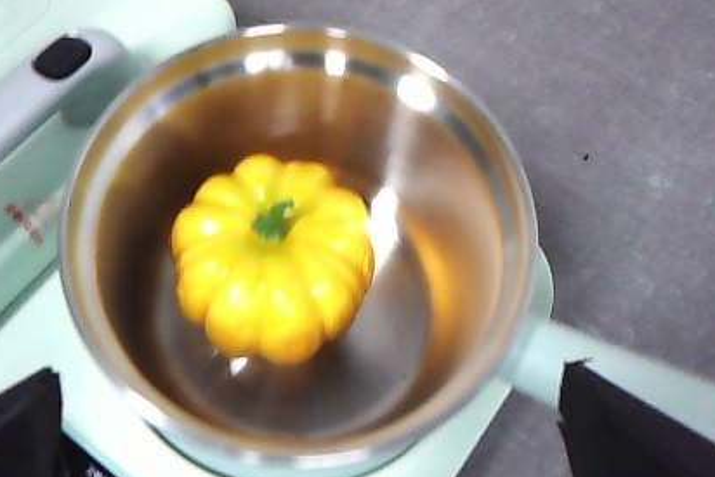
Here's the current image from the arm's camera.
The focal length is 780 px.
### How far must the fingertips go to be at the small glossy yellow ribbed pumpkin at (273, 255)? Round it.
About 17 cm.

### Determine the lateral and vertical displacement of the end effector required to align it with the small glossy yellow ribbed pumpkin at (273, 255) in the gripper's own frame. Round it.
1 cm left, 5 cm down.

